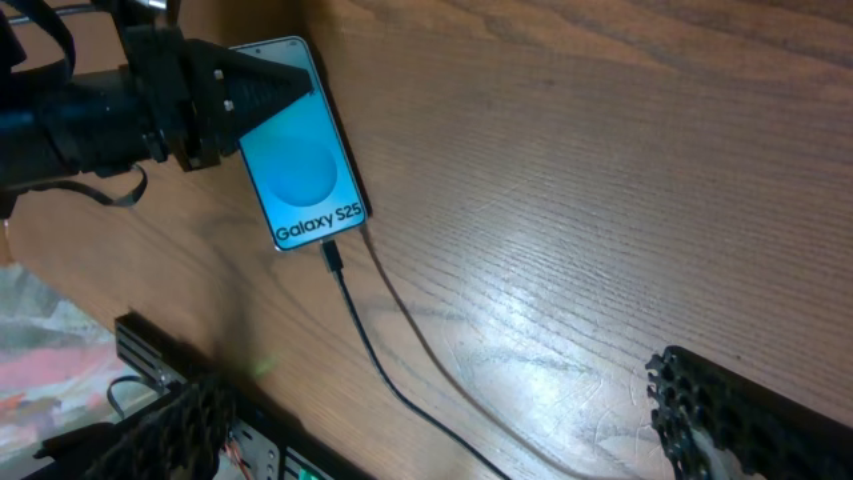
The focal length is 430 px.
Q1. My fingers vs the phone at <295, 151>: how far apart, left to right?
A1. Left by 9.2cm.

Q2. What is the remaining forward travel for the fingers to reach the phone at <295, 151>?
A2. 23.1cm.

